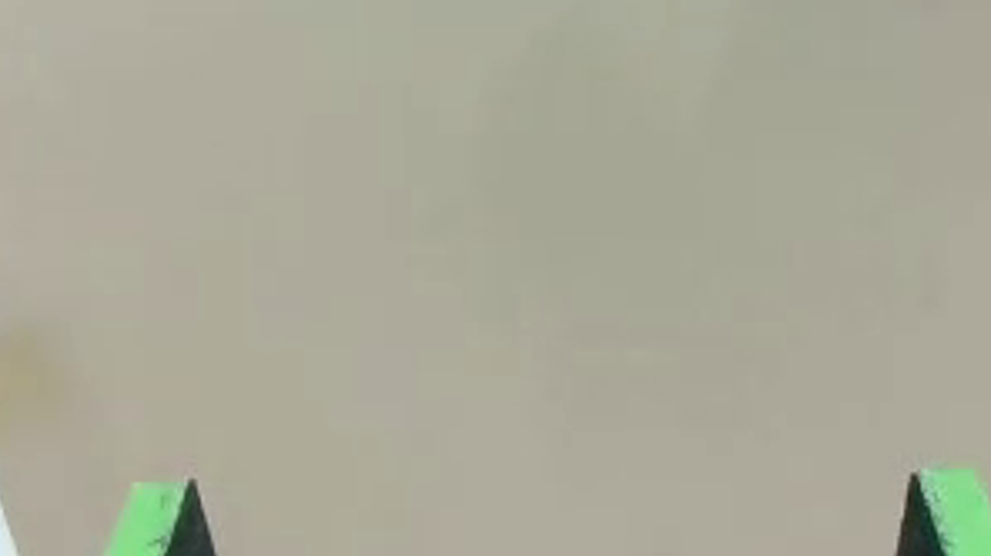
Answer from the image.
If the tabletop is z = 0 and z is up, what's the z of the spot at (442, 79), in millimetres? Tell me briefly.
Its height is 0 mm.

